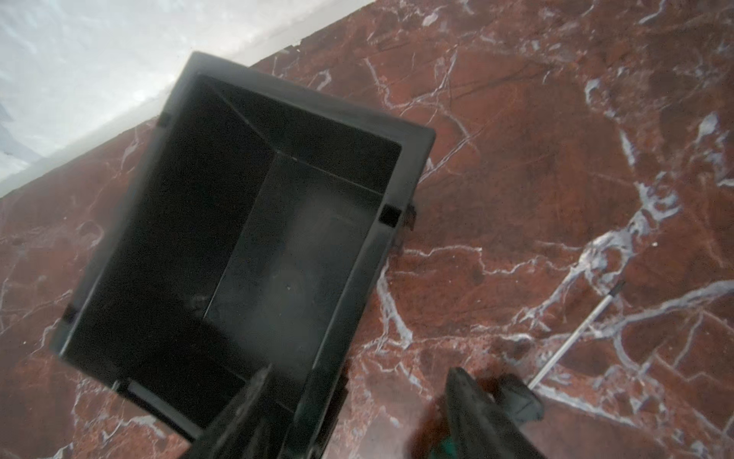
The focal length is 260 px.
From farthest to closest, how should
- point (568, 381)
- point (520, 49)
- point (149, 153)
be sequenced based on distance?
point (520, 49) → point (568, 381) → point (149, 153)

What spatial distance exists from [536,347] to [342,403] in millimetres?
118

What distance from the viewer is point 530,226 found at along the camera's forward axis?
158mm

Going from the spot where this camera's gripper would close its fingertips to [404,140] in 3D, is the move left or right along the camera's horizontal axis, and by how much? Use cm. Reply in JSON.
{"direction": "right", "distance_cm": 1.8}

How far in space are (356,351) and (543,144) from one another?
0.561ft

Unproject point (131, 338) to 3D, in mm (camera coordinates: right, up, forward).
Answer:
(-121, -54, 138)

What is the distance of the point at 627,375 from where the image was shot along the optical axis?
13.9cm

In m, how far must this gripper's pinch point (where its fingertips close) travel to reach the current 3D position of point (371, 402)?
0.081

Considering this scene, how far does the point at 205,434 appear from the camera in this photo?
65mm

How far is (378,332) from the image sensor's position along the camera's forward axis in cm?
16.4

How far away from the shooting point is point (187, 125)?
12.3 centimetres

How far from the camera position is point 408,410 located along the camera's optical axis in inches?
6.09

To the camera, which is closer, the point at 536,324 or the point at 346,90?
the point at 536,324

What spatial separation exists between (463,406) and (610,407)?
0.411 feet

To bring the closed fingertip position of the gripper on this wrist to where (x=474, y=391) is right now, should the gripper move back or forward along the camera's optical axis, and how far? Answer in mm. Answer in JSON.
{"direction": "back", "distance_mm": 17}

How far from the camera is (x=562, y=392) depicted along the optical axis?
143 millimetres

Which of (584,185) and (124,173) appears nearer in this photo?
(584,185)

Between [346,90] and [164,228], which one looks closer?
[164,228]

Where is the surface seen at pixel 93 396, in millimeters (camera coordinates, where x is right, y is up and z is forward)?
(-198, -116, 193)

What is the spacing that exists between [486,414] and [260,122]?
0.521 feet

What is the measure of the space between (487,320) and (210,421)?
0.164 m

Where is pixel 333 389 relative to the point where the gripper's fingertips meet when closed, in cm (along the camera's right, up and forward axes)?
(-0.8, -0.1, -0.4)

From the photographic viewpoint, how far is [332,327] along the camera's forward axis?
0.303 ft

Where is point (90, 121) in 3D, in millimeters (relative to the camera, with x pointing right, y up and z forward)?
(-254, 98, 245)

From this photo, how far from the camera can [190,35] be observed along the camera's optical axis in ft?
0.696

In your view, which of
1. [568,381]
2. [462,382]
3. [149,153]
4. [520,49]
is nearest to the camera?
[462,382]

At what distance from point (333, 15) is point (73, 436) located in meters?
0.364
